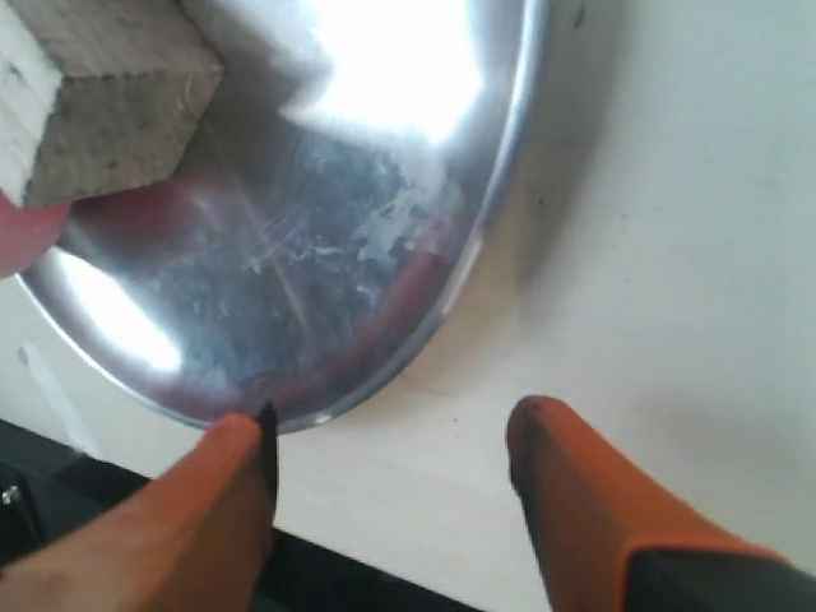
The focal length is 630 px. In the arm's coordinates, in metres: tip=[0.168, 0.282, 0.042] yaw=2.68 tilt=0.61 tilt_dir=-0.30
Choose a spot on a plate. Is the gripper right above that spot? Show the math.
Plate: at (304, 254)
Spot straight below the gripper: (507, 347)
Error right in the image ≈ -0.063 m
Error up in the image ≈ 0.009 m
Image right, in the arm's axes = (cos(yaw), sin(yaw)) = (cos(2.68), sin(2.68)) = (-0.895, 0.445)
Image up, in the arm's axes = (-sin(yaw), cos(yaw)) = (-0.445, -0.895)
Move = error right · image right + error up · image up = -0.063 · (-0.895, 0.445) + 0.009 · (-0.445, -0.895) = (0.052, -0.036) m
Target = tip + move = (0.168, 0.282) + (0.052, -0.036) = (0.220, 0.246) m
Length of the move = √(0.052² + (-0.036)²) = 0.063 m
Lined up (within 0.02 m)? 0.063 ≥ 0.02, so no
